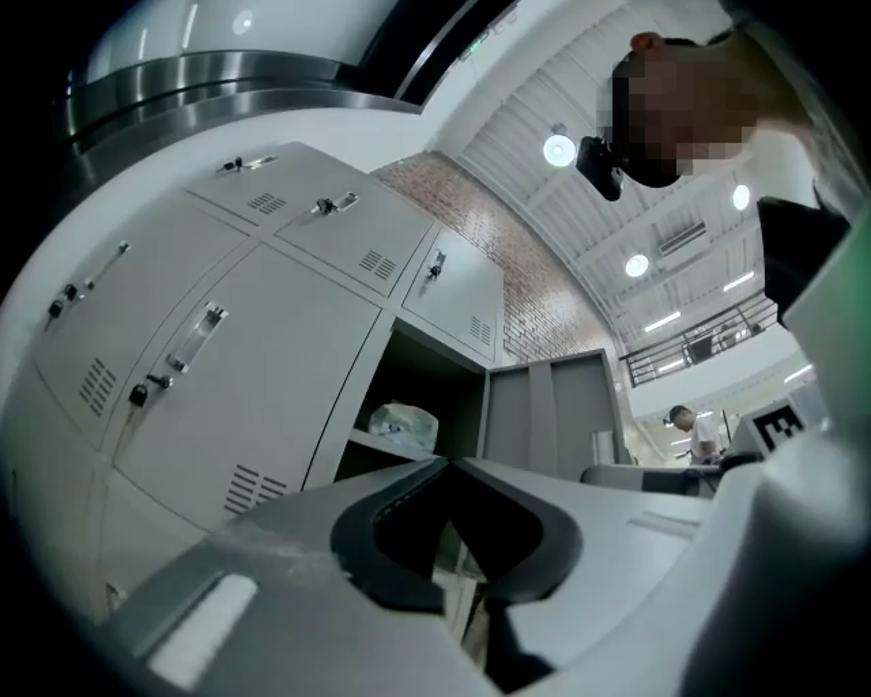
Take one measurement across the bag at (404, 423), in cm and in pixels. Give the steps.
True size ≈ 13.5 cm
Opposite edges: (371, 413), (436, 434)
Size in the image = √((436 - 371)² + (434 - 413)²) = 68 px
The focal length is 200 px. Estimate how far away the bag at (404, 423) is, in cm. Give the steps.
Depth = focal length · true size / size in the image = 200 · 13.5 / 68 = 39.7 cm
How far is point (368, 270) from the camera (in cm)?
38.6
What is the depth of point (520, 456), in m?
0.322
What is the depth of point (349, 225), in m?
0.403
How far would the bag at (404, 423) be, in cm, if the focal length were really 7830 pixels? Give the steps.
Depth = focal length · true size / size in the image = 7830 · 13.5 / 68 = 1554.5 cm
